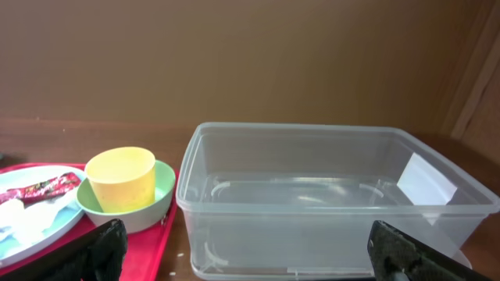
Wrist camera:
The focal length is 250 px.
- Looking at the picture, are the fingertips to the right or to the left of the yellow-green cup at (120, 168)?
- right
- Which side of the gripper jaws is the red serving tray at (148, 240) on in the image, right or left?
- left
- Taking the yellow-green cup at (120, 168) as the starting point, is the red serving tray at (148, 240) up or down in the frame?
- down
